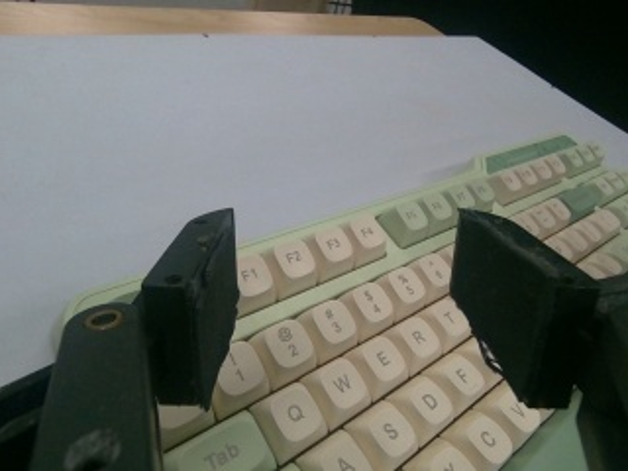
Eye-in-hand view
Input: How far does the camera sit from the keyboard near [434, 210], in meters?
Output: 0.201 meters
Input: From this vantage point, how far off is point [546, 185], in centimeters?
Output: 26.3 centimeters
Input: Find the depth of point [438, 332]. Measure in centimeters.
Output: 16.2 centimeters
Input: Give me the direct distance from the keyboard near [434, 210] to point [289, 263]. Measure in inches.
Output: 3.3 inches
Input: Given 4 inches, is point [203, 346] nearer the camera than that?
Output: yep
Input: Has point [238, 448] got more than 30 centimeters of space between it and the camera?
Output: nope
